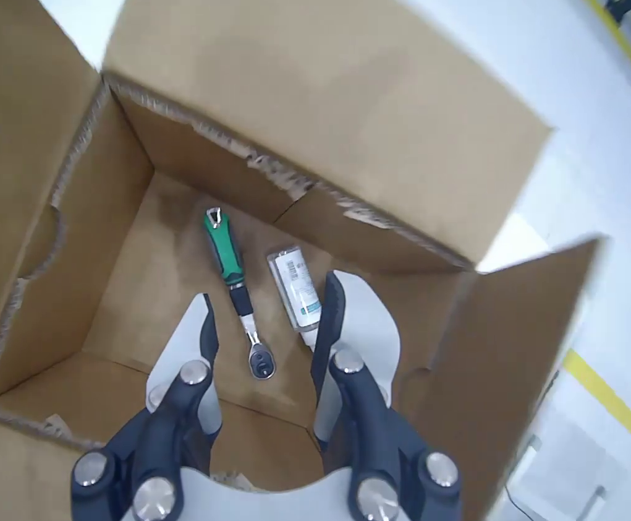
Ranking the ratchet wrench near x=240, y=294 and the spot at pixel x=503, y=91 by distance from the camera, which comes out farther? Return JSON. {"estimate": "ratchet wrench near x=240, y=294"}
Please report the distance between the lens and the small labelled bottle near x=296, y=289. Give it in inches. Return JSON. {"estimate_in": 13.2}
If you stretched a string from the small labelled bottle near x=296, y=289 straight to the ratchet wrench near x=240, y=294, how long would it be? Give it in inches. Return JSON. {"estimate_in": 2.5}
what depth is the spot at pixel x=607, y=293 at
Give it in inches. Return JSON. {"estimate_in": 58.4}
